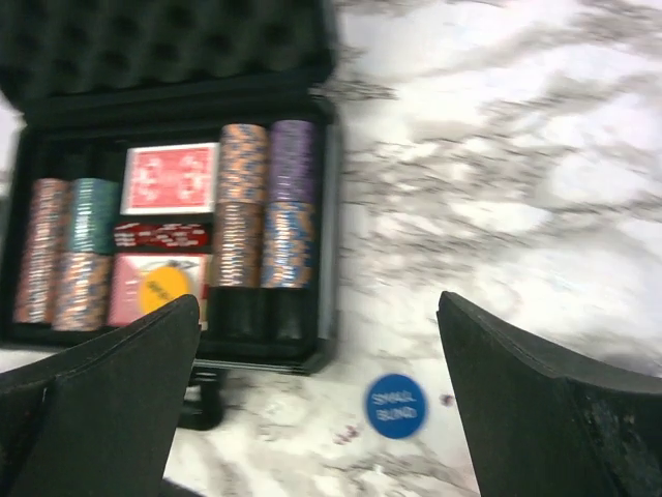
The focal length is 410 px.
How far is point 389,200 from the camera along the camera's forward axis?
34.6 centimetres

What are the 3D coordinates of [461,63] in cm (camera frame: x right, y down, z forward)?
(11.1, -16.3, 35.0)

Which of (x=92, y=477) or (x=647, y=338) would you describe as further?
(x=647, y=338)

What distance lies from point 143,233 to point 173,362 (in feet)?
0.909

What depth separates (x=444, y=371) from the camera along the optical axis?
1.033 ft

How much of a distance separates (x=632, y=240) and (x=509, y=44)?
190 mm

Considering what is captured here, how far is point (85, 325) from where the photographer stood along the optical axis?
0.349m

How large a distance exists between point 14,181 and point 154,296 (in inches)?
7.54

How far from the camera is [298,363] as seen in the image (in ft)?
0.957

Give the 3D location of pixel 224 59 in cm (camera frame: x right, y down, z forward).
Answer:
(-9.1, -15.9, 33.4)

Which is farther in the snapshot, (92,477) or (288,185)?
(288,185)

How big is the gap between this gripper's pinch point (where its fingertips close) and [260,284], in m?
0.186

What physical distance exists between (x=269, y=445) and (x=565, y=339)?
0.816 feet

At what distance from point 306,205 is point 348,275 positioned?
2.77 inches

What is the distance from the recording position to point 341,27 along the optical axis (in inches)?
15.06

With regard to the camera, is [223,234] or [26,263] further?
[26,263]

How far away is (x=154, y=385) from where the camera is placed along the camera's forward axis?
111mm

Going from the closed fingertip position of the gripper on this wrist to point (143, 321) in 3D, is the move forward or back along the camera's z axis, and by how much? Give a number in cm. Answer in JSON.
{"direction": "back", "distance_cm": 3.4}

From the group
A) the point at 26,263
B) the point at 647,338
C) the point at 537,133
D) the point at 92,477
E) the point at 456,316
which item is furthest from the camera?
the point at 26,263

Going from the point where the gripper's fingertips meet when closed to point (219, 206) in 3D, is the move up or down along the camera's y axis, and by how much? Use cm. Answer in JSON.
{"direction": "up", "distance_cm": 5.6}

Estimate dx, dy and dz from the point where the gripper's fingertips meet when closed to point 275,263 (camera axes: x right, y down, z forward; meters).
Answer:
(-0.039, -0.010, 0.162)

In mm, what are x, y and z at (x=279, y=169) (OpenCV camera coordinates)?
(-43, -65, 323)

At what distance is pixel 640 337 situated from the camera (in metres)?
0.288

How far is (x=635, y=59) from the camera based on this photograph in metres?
0.318

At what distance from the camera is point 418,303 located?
1.073ft

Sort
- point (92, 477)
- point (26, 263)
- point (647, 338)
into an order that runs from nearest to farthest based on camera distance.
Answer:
point (92, 477) < point (647, 338) < point (26, 263)

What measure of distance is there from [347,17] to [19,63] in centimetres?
30.5
